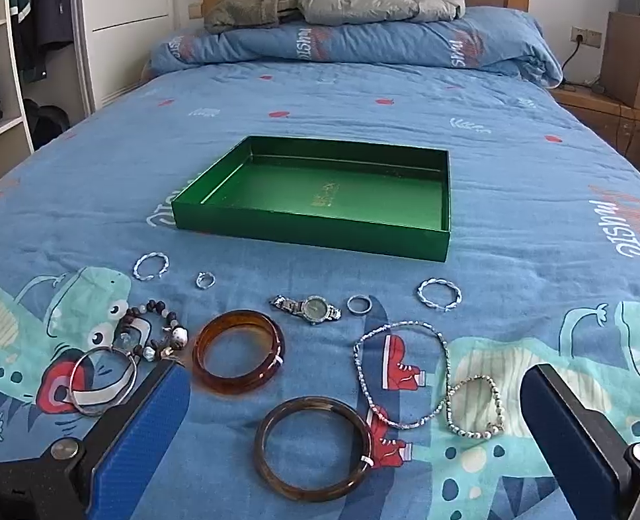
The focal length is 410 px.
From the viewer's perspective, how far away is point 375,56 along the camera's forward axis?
50.37 inches

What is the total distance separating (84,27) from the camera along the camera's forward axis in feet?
4.037

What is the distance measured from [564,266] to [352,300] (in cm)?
22.7

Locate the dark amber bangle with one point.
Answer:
[314, 448]

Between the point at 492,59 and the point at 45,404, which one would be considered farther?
the point at 492,59

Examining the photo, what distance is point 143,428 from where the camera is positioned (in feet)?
0.280

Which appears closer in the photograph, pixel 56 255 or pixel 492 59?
pixel 56 255

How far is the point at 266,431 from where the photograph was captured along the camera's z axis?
0.811ft

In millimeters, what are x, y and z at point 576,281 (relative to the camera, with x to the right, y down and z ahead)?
(254, 23, 348)

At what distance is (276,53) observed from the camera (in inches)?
52.90

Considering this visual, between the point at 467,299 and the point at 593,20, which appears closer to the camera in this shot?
the point at 467,299

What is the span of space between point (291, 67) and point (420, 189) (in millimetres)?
969

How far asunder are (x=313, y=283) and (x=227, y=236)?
0.125 metres

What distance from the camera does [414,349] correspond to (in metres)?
0.302

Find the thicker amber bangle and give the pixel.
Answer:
[239,353]

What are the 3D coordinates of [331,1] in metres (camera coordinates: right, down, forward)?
(0.023, -0.904, 1.225)

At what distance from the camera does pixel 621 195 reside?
50.3 cm

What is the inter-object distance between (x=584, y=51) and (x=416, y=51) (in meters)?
1.046

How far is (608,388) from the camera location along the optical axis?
0.825ft
